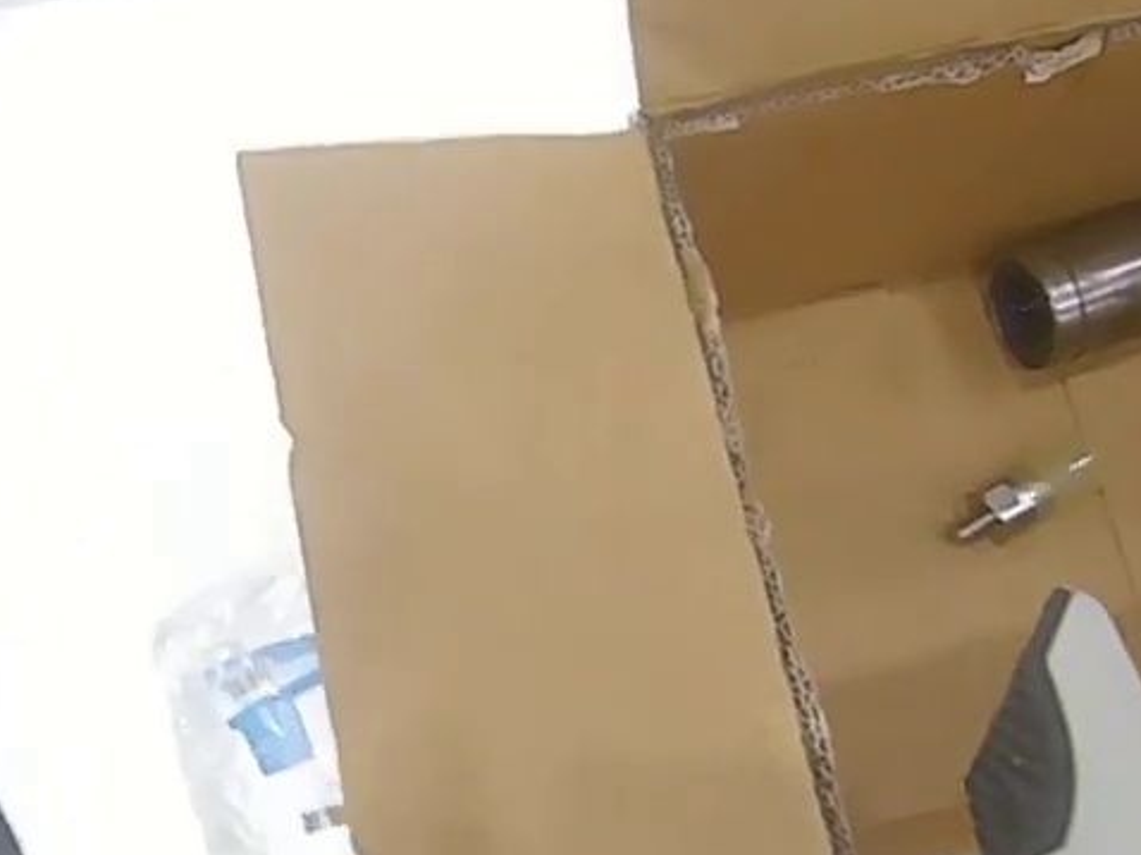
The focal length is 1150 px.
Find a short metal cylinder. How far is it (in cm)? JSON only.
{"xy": [1130, 271], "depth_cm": 43.9}
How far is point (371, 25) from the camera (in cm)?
54.1
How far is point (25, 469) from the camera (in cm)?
49.7
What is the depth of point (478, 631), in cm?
28.5
